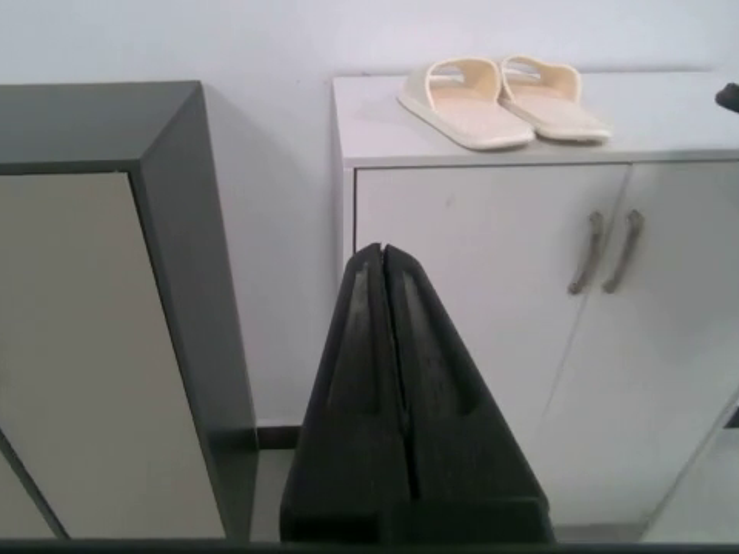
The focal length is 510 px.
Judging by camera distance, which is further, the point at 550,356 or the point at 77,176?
the point at 550,356

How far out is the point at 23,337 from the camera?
553 mm

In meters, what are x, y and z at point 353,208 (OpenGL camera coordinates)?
(-0.018, 0.068, -0.496)

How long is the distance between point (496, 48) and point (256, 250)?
0.506 m

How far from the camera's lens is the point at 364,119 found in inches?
22.18

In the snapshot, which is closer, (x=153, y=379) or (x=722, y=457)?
(x=153, y=379)

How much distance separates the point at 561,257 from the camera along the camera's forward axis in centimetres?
56.5

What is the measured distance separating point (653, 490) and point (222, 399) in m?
0.782

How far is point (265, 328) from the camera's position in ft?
3.284

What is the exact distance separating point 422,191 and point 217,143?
41.4 cm

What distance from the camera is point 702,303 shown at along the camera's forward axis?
24.97 inches

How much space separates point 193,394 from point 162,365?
0.065 meters

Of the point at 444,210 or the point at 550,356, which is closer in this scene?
the point at 444,210

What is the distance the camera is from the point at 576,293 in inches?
23.39

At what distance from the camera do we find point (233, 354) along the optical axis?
0.891 meters

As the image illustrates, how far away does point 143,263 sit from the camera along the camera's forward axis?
0.506 meters

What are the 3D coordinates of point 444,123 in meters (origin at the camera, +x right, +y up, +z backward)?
(0.074, 0.157, -0.519)

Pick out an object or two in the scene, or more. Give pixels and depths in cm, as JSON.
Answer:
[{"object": "door handle", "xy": [591, 253], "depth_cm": 55.9}]
